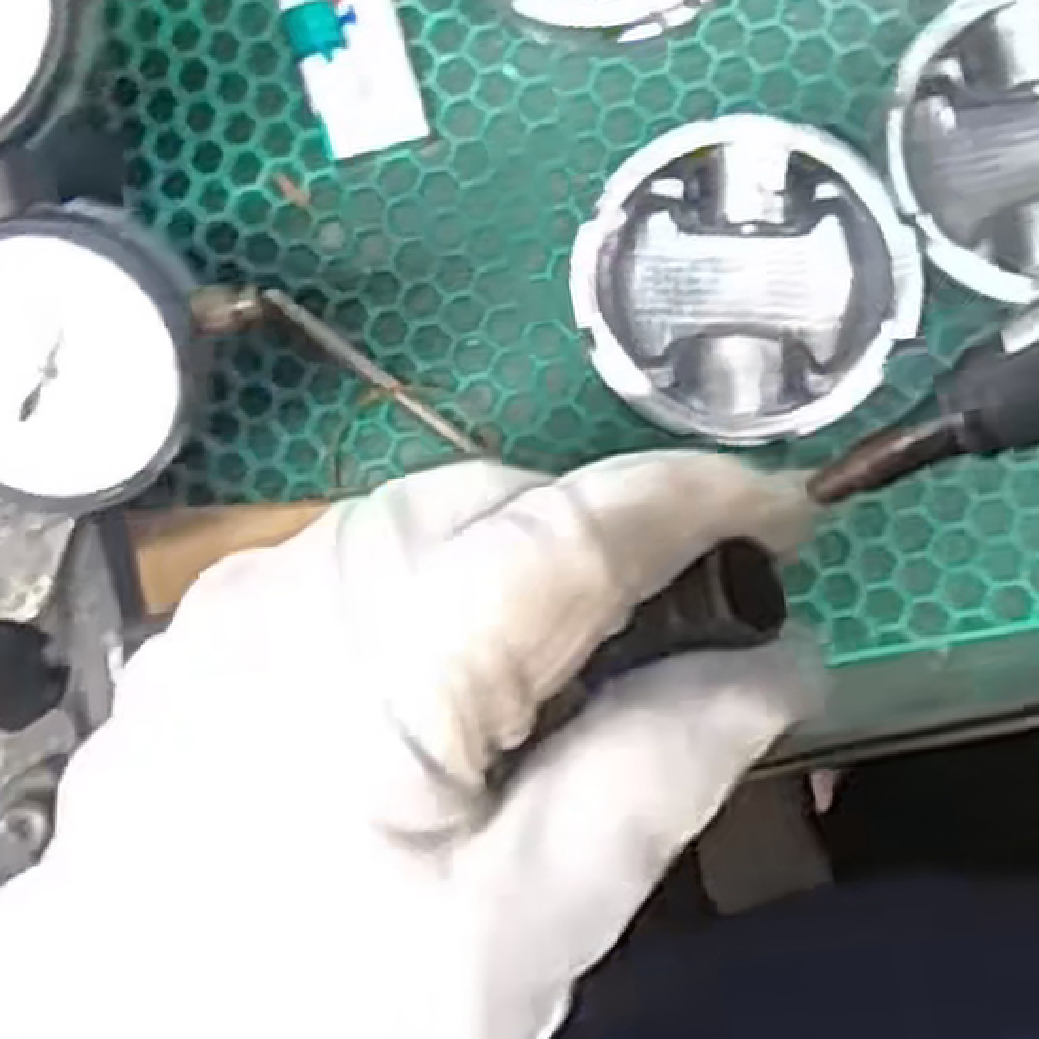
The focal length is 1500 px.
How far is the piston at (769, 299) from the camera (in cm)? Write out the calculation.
Edges: (570, 278), (925, 280)
Actual size ≈ 9.1 cm
Apparent size = √((925 − 570)² + (280 − 278)²) = 355 px
Distance from the camera = focal length × actual size ÷ apparent size = 1500 × 9.1 ÷ 355 = 38.5 cm
